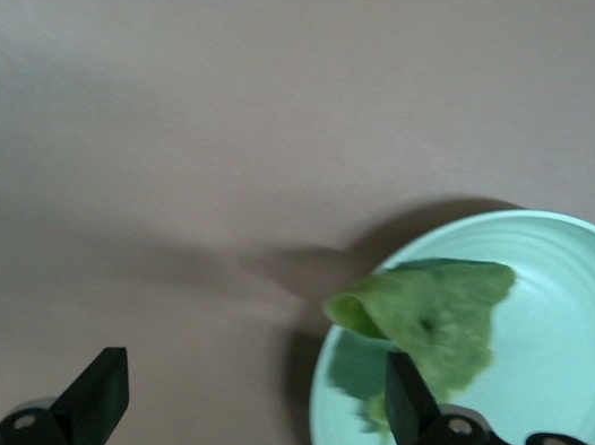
The plate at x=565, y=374 is on the left or the right of the end effector?
[A] left [B] right
-> B
I'd like the distance from the camera to the plate.
[A] 7.5 cm [B] 13.3 cm [C] 23.7 cm [D] 42.2 cm
-> C
